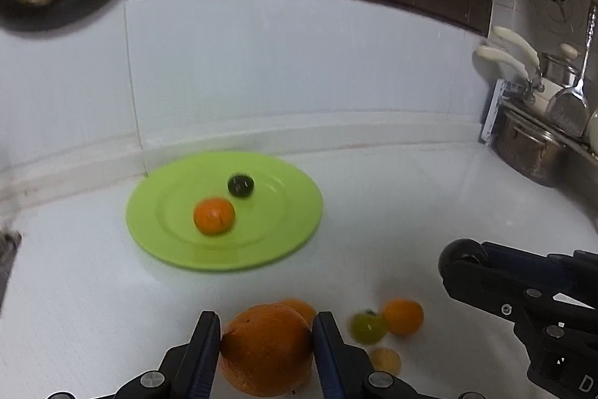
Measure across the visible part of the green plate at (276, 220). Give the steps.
Physical span ~ 21.3 cm
Edges: (126, 211), (322, 211)
Span in pixels = 322 - 126 = 196 px
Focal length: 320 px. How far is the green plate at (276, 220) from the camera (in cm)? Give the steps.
Distance = focal length * physical span / span in pixels = 320 * 21.3 / 196 = 34.8 cm
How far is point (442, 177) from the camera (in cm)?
45.2
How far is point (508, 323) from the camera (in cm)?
24.3
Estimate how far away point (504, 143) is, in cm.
52.6
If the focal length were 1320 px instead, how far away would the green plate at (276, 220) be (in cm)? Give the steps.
Distance = focal length * physical span / span in pixels = 1320 * 21.3 / 196 = 143.4 cm
